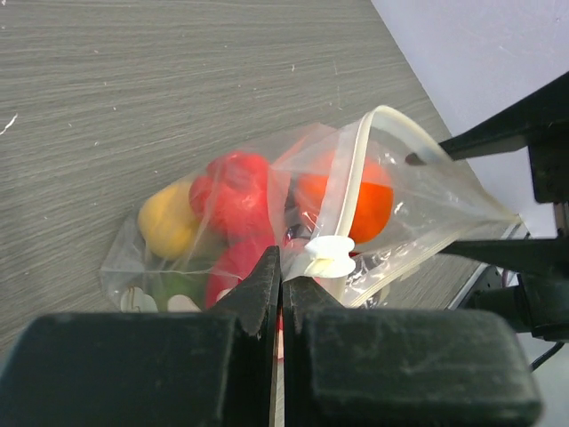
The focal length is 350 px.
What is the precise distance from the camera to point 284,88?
0.46m

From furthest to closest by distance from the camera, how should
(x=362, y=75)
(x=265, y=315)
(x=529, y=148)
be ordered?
1. (x=362, y=75)
2. (x=529, y=148)
3. (x=265, y=315)

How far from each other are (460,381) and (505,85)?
30.08 inches

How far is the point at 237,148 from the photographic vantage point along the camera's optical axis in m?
0.38

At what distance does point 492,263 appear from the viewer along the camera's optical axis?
0.625ft

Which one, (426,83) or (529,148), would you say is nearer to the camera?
(529,148)

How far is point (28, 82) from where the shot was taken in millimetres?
287

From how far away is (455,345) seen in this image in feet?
0.11

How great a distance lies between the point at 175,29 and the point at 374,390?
0.45 metres

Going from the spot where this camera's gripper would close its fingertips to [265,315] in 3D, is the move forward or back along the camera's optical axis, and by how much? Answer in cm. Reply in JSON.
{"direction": "back", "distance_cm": 7.2}

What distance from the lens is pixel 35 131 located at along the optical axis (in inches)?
10.90

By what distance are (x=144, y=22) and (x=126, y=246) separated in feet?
0.83

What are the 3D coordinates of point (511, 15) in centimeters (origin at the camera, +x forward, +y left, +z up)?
(59.6, -39.2, 34.5)

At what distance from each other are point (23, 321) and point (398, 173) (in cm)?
26.2

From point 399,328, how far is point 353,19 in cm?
71.6

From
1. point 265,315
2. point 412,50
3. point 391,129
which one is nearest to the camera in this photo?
point 265,315

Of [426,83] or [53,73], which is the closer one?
[53,73]

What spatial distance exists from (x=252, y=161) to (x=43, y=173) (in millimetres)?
170

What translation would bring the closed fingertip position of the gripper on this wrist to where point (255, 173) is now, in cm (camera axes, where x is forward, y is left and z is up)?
(8.0, 1.7, 4.4)

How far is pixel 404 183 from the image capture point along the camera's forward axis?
0.684 ft

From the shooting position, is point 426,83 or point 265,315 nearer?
point 265,315

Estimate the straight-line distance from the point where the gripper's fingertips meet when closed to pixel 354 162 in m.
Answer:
0.05

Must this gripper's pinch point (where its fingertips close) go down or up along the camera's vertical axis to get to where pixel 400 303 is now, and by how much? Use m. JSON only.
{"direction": "down", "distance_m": 0.094}

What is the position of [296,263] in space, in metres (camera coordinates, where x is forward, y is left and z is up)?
(0.116, -0.004, -0.016)

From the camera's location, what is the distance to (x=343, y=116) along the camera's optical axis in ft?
1.67

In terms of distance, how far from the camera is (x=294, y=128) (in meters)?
0.44

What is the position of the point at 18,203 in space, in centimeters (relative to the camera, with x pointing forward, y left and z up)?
(25.3, 19.6, 0.9)
